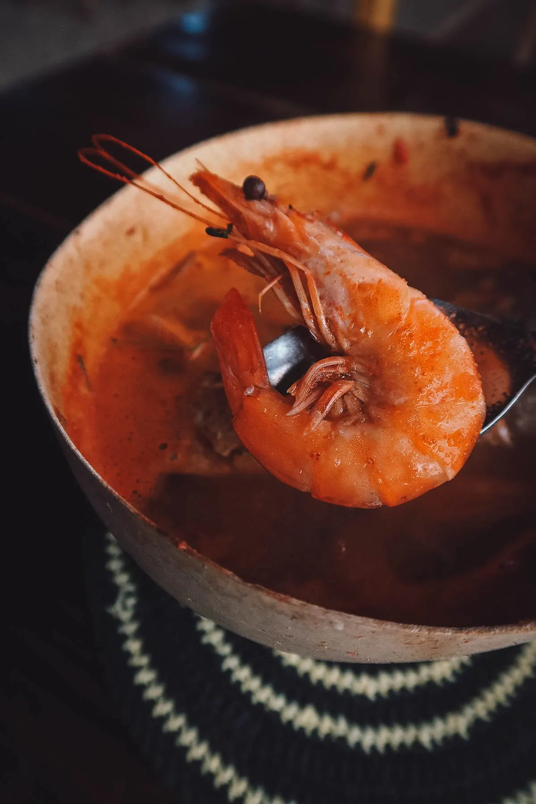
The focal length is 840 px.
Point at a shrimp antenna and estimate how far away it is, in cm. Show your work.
Location: (136, 176)
Edge pixels: (81, 148), (224, 218)
Apparent size = √((224 − 81)² + (218 − 148)²) = 159 px
Actual size ≈ 4.2 cm
Distance from the camera = focal length × actual size / apparent size = 840 × 4.2 / 159 = 22.2 cm
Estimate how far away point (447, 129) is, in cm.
25.8
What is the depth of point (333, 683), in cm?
19.1
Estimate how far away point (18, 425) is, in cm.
23.0
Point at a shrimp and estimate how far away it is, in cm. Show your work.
Location: (366, 370)
Edge pixels: (208, 170), (427, 489)
Apparent size = √((427 − 208)² + (489 − 170)²) = 387 px
Actual size ≈ 9.0 cm
Distance from the camera = focal length × actual size / apparent size = 840 × 9.0 / 387 = 19.5 cm
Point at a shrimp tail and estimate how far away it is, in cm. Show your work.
Location: (238, 350)
Edge pixels: (232, 288), (240, 408)
Apparent size = √((240 − 232)² + (408 − 288)²) = 120 px
Actual size ≈ 2.9 cm
Distance from the camera = focal length × actual size / apparent size = 840 × 2.9 / 120 = 20.3 cm
